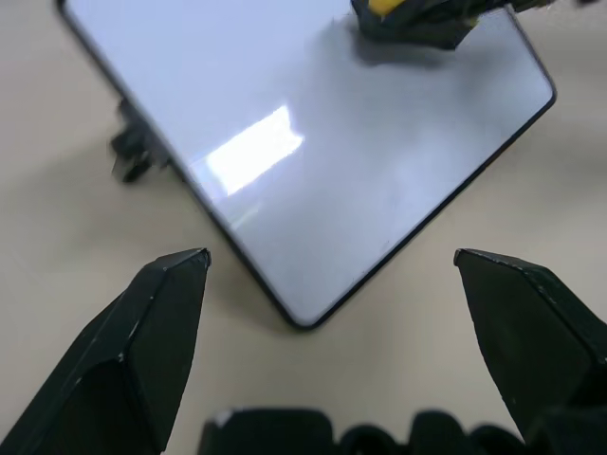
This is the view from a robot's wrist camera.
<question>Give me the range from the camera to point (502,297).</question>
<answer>around 81 mm</answer>
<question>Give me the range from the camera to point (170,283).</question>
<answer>around 74 mm</answer>
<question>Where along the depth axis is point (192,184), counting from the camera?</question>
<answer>around 188 mm</answer>
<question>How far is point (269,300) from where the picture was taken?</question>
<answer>around 193 mm</answer>
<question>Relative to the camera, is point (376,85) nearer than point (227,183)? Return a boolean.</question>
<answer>false</answer>
